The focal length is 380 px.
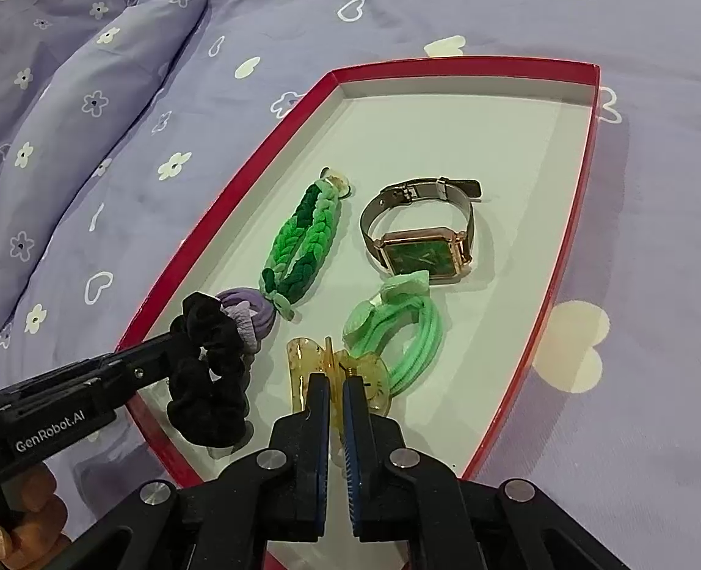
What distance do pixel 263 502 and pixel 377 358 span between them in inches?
3.30

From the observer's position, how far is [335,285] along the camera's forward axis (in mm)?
190

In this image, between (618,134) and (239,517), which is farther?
(618,134)

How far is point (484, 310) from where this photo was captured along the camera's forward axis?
14.8cm

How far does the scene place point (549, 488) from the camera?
0.326ft

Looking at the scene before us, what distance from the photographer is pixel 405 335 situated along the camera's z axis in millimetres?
155

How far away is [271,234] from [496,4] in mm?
278

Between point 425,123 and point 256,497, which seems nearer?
point 256,497

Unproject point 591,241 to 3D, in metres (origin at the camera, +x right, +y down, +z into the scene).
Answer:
(0.106, -0.019, 0.140)

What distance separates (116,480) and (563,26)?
439 millimetres

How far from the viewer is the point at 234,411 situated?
157 millimetres

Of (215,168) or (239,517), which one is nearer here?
(239,517)

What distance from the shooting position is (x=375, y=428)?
9.5 cm

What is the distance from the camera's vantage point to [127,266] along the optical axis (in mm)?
294

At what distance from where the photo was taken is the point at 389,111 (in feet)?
0.825

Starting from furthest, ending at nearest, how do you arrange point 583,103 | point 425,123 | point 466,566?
point 425,123, point 583,103, point 466,566

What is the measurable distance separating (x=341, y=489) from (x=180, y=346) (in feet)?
0.340

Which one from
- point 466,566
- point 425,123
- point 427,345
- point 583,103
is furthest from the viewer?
point 425,123

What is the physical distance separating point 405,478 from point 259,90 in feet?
1.245

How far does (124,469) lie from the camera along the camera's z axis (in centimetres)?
17.4

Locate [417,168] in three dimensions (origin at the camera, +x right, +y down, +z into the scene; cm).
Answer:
(4.0, -6.7, 20.9)

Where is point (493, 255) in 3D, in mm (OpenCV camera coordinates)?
(64, -13, 159)

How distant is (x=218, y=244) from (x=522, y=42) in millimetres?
274
